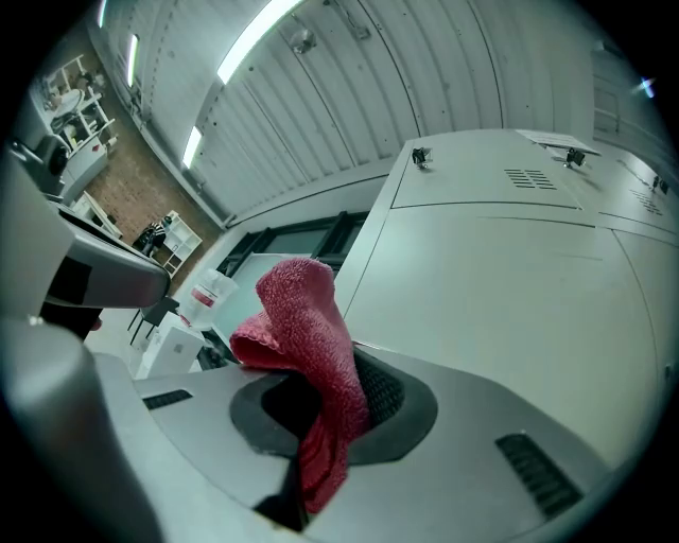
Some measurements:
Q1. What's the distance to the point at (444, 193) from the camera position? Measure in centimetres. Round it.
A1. 18

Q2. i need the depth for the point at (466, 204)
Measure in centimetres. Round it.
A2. 15

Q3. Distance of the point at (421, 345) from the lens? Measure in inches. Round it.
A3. 4

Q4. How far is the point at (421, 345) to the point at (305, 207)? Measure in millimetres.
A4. 2226

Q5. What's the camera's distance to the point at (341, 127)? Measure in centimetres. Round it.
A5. 127

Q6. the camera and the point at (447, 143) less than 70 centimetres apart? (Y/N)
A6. Y

